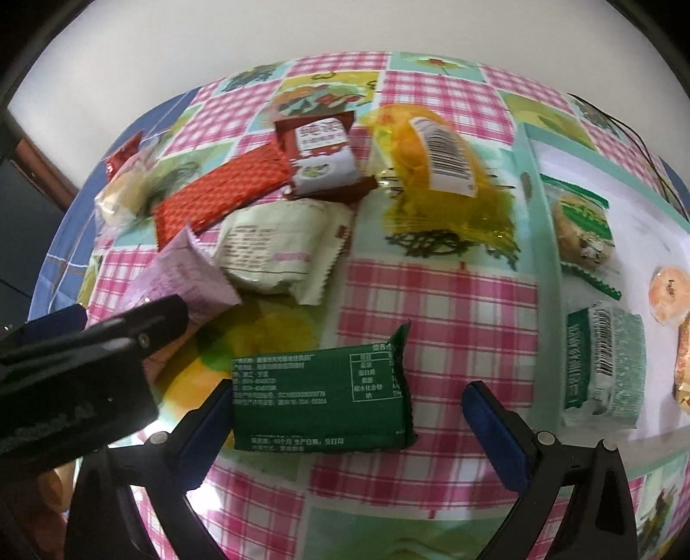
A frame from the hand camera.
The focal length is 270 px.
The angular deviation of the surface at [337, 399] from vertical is 88 degrees.
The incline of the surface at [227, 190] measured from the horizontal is 4 degrees.
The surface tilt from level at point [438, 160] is 20 degrees.
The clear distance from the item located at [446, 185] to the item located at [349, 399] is 42 millimeters.
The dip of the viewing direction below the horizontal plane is 64 degrees.
